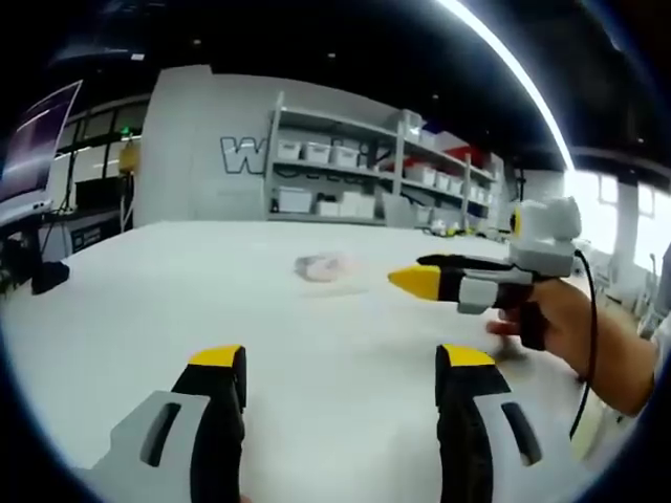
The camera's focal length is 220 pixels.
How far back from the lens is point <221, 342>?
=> Around 16 cm.
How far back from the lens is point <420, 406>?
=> Around 12 cm.
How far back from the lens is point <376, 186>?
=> Around 318 cm.
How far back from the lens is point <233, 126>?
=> Around 222 cm.
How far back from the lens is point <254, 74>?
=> Around 213 cm.
